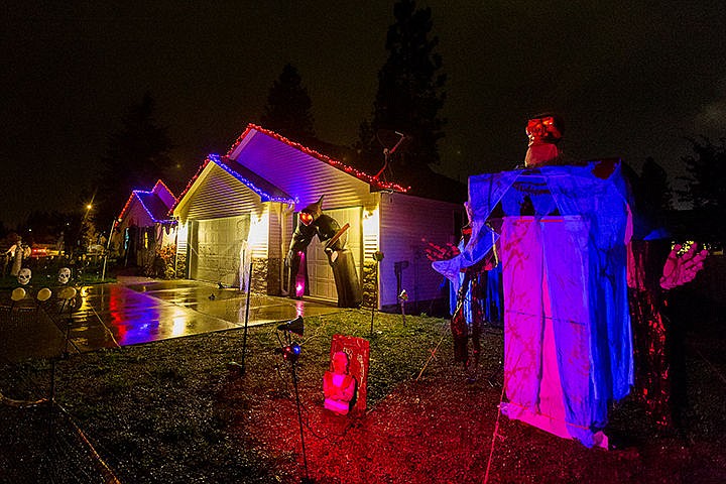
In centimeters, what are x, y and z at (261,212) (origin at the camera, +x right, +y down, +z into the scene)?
(-353, -104, 1314)

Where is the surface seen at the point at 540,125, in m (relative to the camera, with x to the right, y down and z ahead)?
(1.91, -1.25, 4.04)

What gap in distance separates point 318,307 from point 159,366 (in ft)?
18.2

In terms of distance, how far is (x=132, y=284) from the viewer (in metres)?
15.5

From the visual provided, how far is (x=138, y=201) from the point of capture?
23719 mm

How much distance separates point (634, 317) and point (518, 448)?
1.78 meters

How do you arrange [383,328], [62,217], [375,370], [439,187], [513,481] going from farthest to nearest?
[62,217] > [439,187] > [383,328] > [375,370] > [513,481]

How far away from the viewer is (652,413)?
12.1 ft

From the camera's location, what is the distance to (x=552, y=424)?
361 cm

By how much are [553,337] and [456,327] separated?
54.2 inches

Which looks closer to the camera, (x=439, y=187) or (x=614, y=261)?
(x=614, y=261)

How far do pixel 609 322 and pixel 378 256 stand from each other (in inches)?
197

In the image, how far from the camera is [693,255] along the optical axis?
11.4 ft

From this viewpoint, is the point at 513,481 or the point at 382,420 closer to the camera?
the point at 513,481

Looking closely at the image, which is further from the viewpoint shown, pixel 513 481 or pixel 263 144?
pixel 263 144

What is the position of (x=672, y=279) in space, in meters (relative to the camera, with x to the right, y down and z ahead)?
(2.91, 0.36, 3.55)

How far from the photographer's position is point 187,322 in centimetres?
853

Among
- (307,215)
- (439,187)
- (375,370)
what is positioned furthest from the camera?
(439,187)

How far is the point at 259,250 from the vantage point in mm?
13141

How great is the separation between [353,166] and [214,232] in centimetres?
779

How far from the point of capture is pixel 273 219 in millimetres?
12906

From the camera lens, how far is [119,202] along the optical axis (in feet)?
139

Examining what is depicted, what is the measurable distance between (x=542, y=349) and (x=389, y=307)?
7.03 meters
